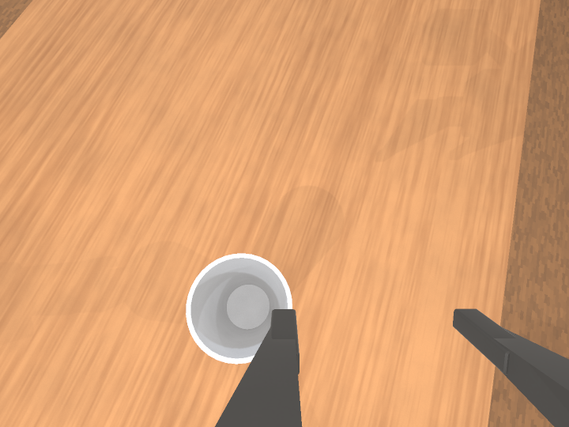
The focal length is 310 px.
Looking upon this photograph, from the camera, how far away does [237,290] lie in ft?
0.971

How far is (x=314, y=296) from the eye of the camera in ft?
0.994

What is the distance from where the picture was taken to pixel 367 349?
291 mm

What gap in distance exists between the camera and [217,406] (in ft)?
0.886

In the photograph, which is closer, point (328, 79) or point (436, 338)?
point (436, 338)

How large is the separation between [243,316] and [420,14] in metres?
0.458

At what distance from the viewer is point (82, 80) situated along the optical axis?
14.14 inches

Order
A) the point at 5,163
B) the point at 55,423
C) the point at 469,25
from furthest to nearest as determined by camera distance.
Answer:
the point at 469,25
the point at 5,163
the point at 55,423

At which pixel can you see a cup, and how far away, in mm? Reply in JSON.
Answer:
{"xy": [235, 306], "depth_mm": 292}

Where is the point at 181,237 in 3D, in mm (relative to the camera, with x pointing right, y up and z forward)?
(-105, -25, 312)

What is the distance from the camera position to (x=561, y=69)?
1452mm

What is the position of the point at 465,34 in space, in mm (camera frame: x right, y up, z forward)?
(248, 245, 418)

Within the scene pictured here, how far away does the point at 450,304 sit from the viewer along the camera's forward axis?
1.014ft

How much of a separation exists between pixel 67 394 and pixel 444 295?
0.363m

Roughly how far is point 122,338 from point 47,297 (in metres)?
0.083

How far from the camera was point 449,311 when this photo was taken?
1.006 feet

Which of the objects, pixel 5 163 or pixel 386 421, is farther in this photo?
pixel 5 163

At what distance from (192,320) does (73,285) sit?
0.177 meters
